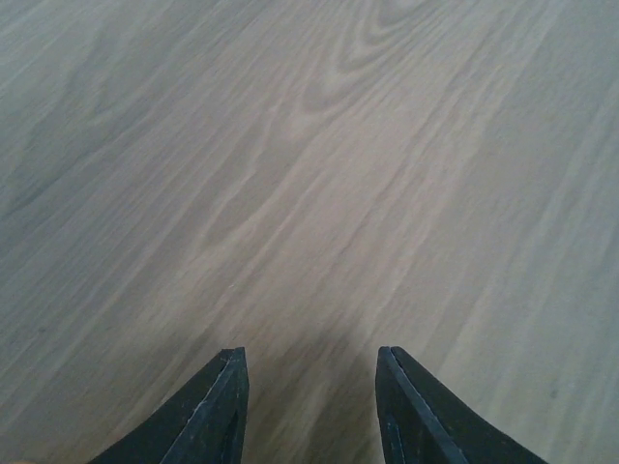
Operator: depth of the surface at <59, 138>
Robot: I'd say 0.126 m.
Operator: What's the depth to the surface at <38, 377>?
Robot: I'd say 0.101 m.
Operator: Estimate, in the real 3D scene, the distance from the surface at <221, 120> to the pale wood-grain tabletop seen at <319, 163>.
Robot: approx 0.037 m
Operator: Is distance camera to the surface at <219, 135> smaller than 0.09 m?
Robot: No
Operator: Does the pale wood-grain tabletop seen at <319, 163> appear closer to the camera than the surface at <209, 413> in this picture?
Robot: No
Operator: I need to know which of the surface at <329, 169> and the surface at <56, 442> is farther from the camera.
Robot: The surface at <329, 169> lies farther out.
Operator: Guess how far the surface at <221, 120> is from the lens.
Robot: The camera is 0.130 m from the surface at <221, 120>.
